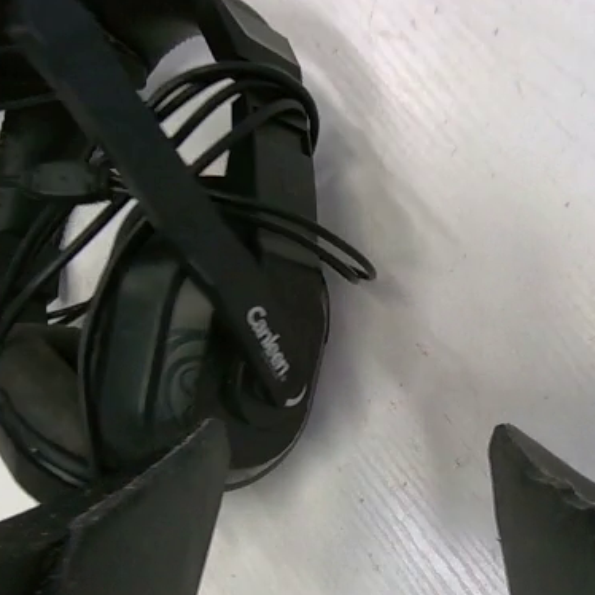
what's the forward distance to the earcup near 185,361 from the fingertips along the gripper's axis The approach depth from the fingertips to the earcup near 185,361 is about 0.030m.
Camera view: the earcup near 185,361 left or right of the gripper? Compared with the jaws, the earcup near 185,361 is off to the left.
